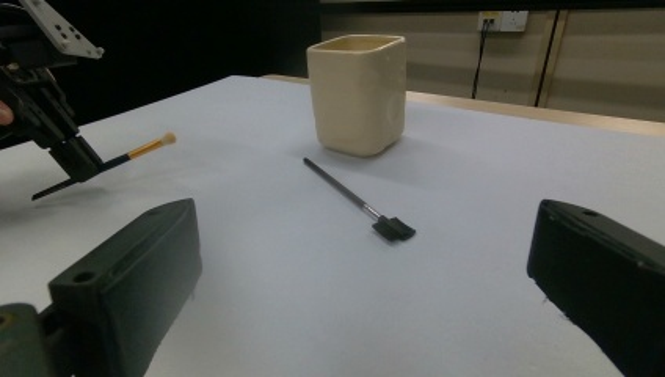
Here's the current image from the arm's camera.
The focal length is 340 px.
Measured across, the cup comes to 99 mm.
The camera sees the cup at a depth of 321 mm.
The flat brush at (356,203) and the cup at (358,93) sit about 105 mm from each other.
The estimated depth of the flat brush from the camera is 298 mm.
